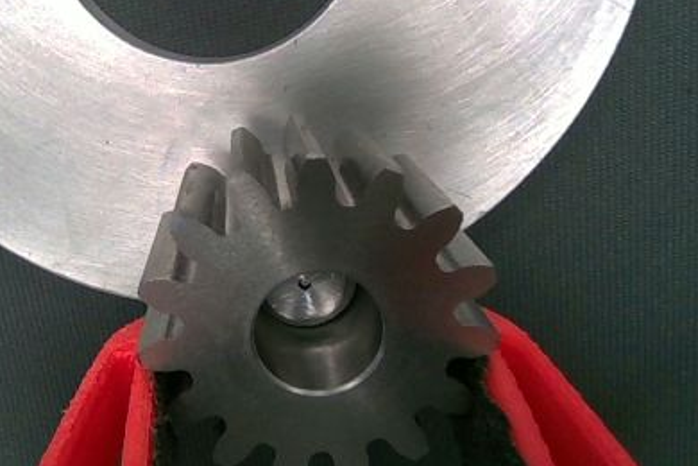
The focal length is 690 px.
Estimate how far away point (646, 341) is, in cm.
12.8
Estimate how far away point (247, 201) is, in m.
0.075
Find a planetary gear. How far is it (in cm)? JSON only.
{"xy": [308, 296], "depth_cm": 8.8}
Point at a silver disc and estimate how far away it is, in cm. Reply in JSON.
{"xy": [464, 42], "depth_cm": 10.9}
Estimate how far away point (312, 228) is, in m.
0.075
